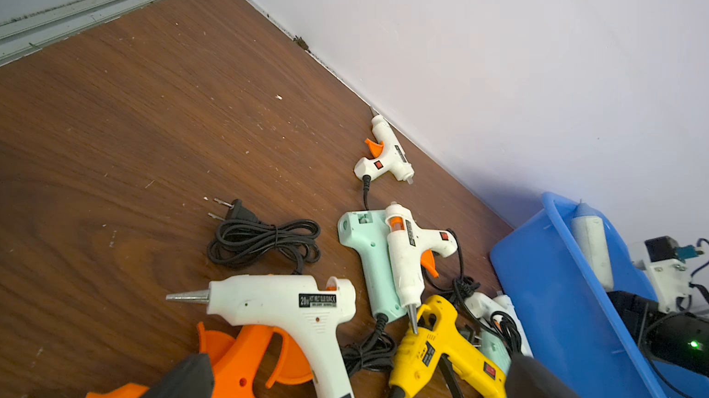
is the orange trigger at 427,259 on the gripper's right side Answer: Yep.
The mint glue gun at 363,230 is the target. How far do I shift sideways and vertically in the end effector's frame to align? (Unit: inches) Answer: Right 0.4 inches, down 4.0 inches.
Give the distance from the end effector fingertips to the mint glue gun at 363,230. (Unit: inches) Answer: Roughly 9.2 inches.
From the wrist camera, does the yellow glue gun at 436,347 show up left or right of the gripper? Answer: Right.
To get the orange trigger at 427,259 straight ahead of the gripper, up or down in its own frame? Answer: Down.
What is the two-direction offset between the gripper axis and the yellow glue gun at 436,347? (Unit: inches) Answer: Right 3.2 inches, down 7.0 inches.
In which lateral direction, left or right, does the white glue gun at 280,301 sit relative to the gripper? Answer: Left.
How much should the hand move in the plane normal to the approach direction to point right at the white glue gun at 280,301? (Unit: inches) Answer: Left 1.9 inches, down 2.8 inches.
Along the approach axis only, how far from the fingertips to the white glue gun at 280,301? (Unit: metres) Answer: Roughly 0.089 metres.
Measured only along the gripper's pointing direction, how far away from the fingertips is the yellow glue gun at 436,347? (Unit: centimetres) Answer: Roughly 13.9 centimetres.
